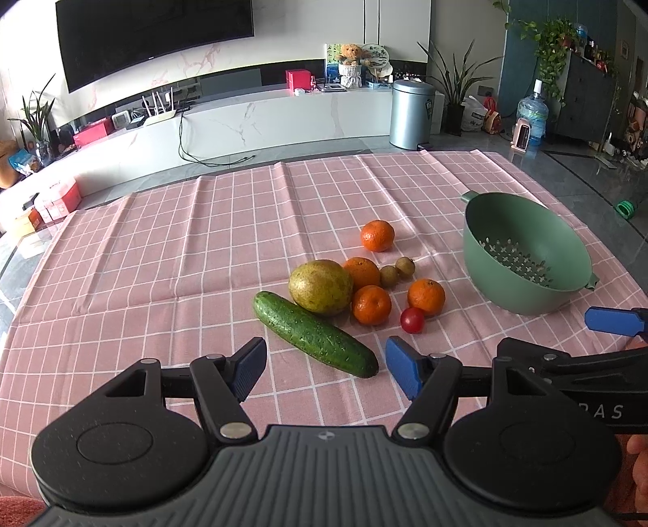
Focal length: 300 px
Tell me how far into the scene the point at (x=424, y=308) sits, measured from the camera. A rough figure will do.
32 centimetres.

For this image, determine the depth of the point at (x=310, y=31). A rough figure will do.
Roughly 130 centimetres from the viewpoint.

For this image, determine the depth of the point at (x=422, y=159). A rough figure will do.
Around 63 centimetres.

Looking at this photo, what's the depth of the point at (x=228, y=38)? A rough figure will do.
Approximately 115 centimetres.

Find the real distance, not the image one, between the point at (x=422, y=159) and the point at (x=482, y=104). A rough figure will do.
Roughly 177 centimetres.

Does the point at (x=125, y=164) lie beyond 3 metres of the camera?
no

